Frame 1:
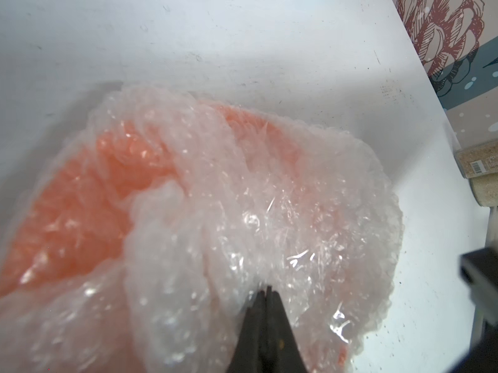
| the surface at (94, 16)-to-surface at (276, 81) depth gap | 5.5 centimeters |
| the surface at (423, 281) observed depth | 20.3 centimeters |
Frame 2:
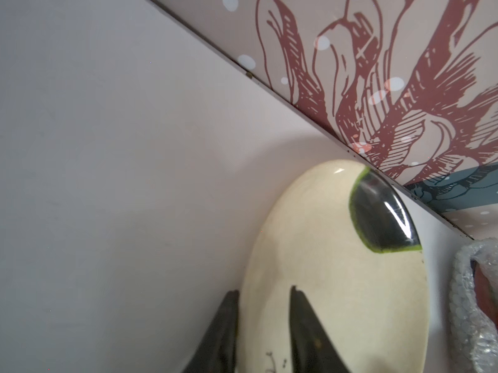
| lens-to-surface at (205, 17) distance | 11.0 centimeters |
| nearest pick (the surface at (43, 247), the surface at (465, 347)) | The surface at (43, 247) |
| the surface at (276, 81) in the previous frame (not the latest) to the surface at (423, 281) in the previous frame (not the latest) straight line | 23.5 centimeters |
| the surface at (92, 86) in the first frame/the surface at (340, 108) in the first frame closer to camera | The surface at (92, 86) in the first frame |
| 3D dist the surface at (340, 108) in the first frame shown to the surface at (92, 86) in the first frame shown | 19.4 centimeters |
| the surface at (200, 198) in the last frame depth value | 9.9 centimeters |
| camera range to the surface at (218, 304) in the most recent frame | 9.7 centimeters |
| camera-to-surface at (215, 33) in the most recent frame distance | 11.7 centimeters |
